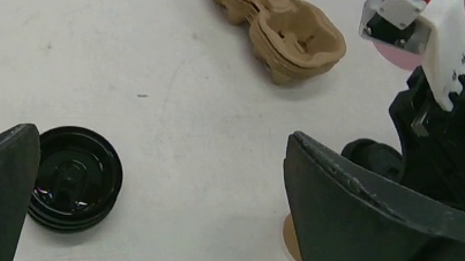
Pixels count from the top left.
Q1. How deep is the black lid seen at column 79, row 178 relative to the fingertips, in the gripper's pointing direction? A rough figure will do.
A1. approx. 0.11m

Q2. With respect to the gripper, is the black lid seen at column 79, row 178 located on the left or on the right?
A2. left

